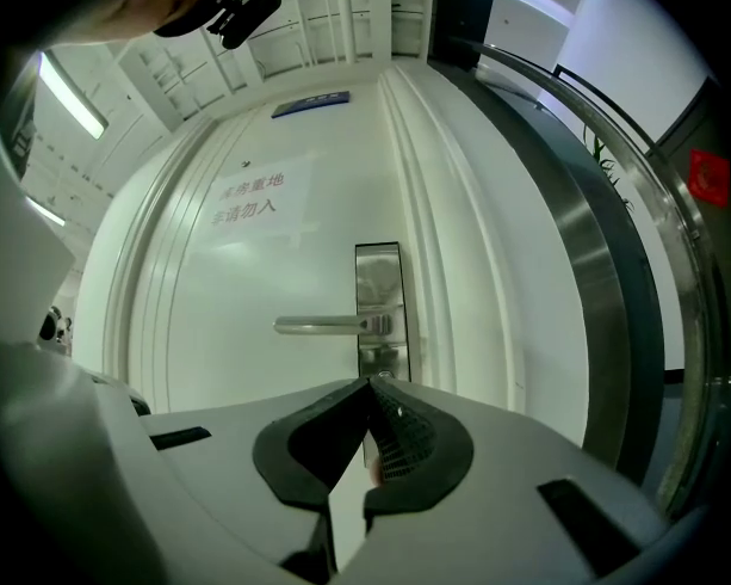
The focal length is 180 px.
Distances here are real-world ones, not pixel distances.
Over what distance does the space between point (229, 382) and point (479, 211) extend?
45.9 cm

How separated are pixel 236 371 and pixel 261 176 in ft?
1.362

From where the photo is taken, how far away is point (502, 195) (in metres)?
0.248

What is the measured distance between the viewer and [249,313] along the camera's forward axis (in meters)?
0.260

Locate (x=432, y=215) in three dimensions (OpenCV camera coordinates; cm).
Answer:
(9.6, -11.0, 23.8)

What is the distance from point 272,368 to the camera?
237mm

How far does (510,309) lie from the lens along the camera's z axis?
17.7 cm

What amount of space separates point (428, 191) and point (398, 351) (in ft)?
0.782

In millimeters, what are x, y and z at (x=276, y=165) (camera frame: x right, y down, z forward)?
(-212, -303, 349)

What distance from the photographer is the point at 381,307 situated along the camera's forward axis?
240 mm

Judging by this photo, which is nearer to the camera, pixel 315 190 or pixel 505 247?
pixel 505 247

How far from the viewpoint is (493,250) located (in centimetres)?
19.8

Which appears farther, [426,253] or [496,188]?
[496,188]

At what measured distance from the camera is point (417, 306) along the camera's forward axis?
23.8cm

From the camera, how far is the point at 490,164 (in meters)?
0.271

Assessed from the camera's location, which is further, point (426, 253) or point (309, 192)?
point (309, 192)

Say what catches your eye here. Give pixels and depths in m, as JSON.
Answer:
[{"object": "plate", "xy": [379, 302], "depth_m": 0.242}]

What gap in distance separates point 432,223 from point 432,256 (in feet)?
0.164
